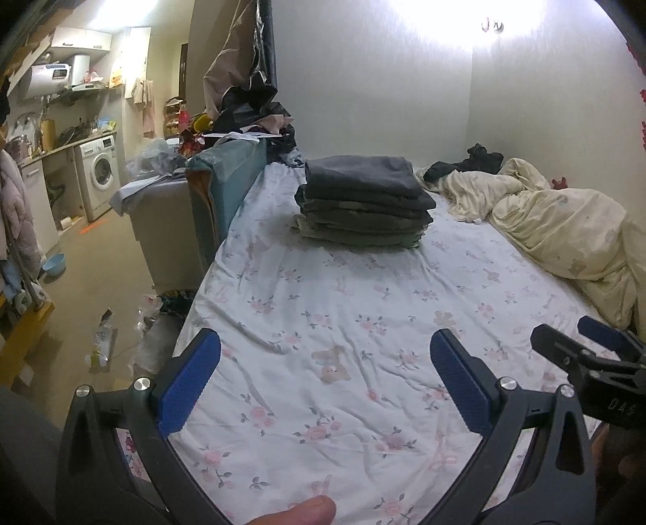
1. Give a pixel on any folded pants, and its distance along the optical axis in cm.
(x=364, y=177), 53.0 centimetres
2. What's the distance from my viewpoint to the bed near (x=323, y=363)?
33.1 centimetres
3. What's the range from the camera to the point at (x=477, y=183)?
94.2 centimetres
